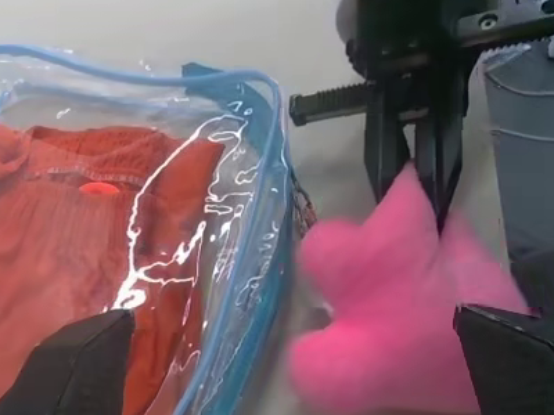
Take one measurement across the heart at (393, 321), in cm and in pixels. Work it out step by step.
Actual size ≈ 9.2 cm
Edge pixels: (302, 396), (484, 248)
Size in the image = √((484 - 302)² + (396 - 248)²) = 235 px
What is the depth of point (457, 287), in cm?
19.6
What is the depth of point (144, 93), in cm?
30.7
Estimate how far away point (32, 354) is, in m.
0.076
